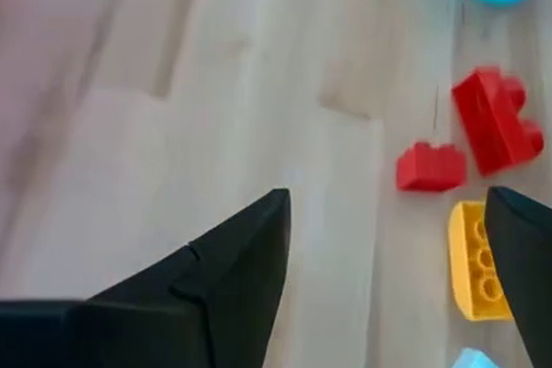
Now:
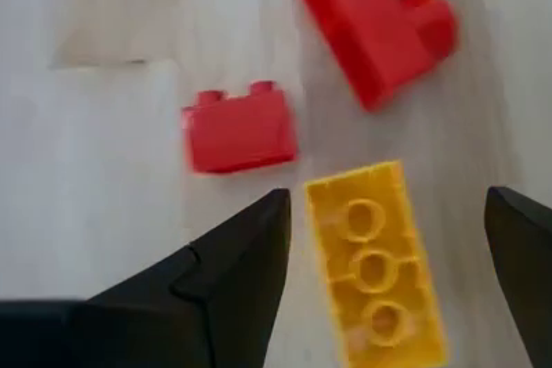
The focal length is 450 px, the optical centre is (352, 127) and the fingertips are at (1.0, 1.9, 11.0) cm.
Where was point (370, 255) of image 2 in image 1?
[485, 250]
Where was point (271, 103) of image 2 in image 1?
[455, 156]
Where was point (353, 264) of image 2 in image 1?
[478, 253]
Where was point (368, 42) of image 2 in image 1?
[505, 137]
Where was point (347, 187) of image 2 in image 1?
[479, 211]
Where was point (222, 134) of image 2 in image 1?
[429, 166]
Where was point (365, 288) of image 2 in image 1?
[483, 267]
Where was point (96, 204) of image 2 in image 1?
[332, 191]
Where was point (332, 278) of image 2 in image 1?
[468, 258]
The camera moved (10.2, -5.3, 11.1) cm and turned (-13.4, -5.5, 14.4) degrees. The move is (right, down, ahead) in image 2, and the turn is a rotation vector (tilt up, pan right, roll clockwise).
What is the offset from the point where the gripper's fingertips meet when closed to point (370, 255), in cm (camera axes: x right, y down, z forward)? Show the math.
Same point in image 1: (485, 250)
Lens distortion: small
Corrected for the turn = (485, 250) rotated by (13.4, 5.5, -14.4) degrees = (543, 103)
Disparity in x = 543 - 370 = 173 px
Pixels from centre = 543 - 352 = 191 px
Depth = (focal length * move right - pixels from centre * move ahead) / disparity = (450 * 10.2 - 191 * 11.1) / 173 = (4590 - 2120.1) / 173 = 2469.9 / 173 = 14.3 cm
Right of the camera = (x - centre x) * depth / focal length = (370 - 352) * 14.3 / 450 = 0.6 cm
Down from the camera = (y - centre y) * depth / focal length = (255 - 127) * 14.3 / 450 = 4.1 cm
From the fingertips = (right, down, depth) - fingertips = (0.6, 4.1, 14.3) - (1.0, 1.9, 11.0) = (-0.4, 2.2, 3.3) cm
Between the fingers? no
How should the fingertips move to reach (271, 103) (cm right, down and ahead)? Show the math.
Same point in image 1: (455, 156)
Lens distortion: small
Corrected for the turn = (455, 156) rotated by (13.4, 5.5, -14.4) degrees = (494, 17)
Disparity in x = 494 - 271 = 223 px
Pixels from centre = 494 - 352 = 142 px
Depth = (focal length * move right - pixels from centre * move ahead) / disparity = (450 * 10.2 - 142 * 11.1) / 223 = (4590 - 1576.2) / 223 = 3013.8 / 223 = 13.5 cm
Right of the camera = (x - centre x) * depth / focal length = (271 - 352) * 13.5 / 450 = -2.4 cm
Down from the camera = (y - centre y) * depth / focal length = (103 - 127) * 13.5 / 450 = -0.7 cm
From the fingertips = (right, down, depth) - fingertips = (-2.4, -0.7, 13.5) - (1.0, 1.9, 11.0) = (-3.4, -2.6, 2.5) cm
Between the fingers? no
